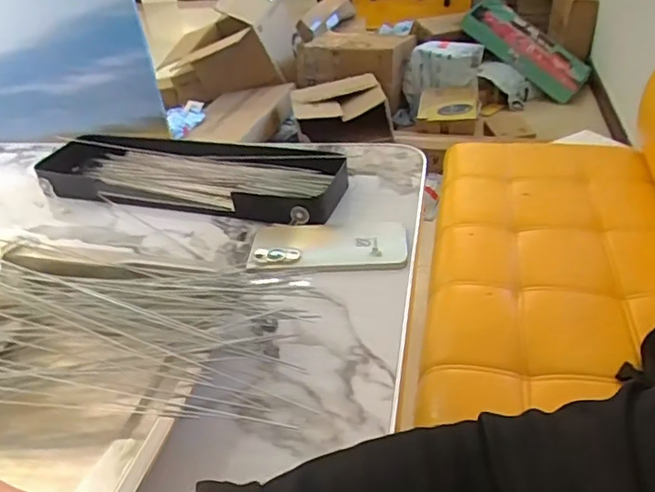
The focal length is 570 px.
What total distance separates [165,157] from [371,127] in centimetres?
133.6

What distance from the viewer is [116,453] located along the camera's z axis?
0.403m

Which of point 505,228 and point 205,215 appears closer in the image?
point 205,215

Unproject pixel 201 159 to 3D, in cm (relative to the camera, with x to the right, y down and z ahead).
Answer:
(-16.4, -11.3, 74.3)

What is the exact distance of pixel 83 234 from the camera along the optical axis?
0.651 meters

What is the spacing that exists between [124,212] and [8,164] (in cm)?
26.6

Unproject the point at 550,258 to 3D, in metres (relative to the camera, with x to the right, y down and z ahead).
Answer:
(0.451, 0.025, 1.155)

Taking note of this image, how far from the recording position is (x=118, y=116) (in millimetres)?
1234

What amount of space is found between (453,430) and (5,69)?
3.710 ft

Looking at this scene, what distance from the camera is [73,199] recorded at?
2.385 feet

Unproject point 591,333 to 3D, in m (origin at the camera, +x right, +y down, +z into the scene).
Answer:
(0.422, 0.140, 0.914)

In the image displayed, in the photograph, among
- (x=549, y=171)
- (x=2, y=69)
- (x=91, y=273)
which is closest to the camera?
(x=91, y=273)

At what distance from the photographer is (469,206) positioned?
4.063 ft

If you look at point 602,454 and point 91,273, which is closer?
point 602,454

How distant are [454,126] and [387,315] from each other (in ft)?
6.143

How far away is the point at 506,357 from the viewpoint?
2.971 feet

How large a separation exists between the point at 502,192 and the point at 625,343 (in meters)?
0.461

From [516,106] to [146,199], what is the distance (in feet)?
7.942

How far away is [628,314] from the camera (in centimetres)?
91.3

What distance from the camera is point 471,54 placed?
2.476m

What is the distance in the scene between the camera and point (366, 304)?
0.563 m

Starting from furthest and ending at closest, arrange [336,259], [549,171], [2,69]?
[549,171] → [2,69] → [336,259]

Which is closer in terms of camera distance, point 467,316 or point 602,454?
point 602,454
